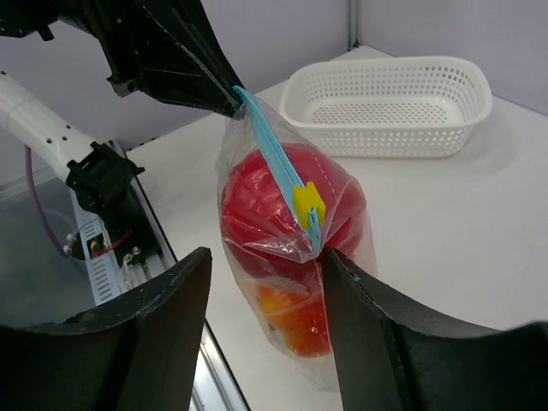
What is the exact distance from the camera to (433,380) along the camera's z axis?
0.053m

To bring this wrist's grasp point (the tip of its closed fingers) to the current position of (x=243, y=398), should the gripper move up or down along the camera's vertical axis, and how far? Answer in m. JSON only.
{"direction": "down", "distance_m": 0.196}

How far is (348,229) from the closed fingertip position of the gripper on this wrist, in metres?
0.040

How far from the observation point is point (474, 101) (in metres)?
0.585

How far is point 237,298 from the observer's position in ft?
1.528

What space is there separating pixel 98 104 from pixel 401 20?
744mm

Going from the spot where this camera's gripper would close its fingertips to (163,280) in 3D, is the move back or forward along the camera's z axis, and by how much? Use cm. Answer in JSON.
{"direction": "back", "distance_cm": 4.7}

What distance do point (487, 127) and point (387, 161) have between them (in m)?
0.211

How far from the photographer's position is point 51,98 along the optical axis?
686 mm

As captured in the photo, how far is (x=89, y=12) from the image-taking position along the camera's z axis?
21.2cm

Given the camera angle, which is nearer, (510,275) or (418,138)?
(510,275)

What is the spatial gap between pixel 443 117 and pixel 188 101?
58.1 centimetres

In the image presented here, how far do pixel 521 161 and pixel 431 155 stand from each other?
0.473 feet

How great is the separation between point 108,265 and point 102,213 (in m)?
0.085

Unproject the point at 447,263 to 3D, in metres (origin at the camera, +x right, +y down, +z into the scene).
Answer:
(0.235, 0.074, 0.450)

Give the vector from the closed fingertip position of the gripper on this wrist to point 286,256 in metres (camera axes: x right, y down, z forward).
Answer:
(0.009, 0.000, -0.005)

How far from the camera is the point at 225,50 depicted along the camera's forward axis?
816 mm

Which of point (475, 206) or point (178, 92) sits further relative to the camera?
point (475, 206)

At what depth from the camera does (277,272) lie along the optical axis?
0.503 feet

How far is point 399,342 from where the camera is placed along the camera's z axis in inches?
2.48

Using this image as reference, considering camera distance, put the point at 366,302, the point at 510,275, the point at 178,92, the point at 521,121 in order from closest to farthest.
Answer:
the point at 366,302, the point at 178,92, the point at 510,275, the point at 521,121

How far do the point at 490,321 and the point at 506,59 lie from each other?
53.7 centimetres

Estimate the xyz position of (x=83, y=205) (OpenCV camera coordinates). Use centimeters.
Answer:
(-29.4, -0.4, 51.5)

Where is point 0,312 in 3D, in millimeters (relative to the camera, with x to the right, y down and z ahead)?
(-420, 159, 510)

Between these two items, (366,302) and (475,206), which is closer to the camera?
(366,302)

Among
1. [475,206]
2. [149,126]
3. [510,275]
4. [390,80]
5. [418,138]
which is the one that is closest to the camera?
[510,275]

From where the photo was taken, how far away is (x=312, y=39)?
0.924m
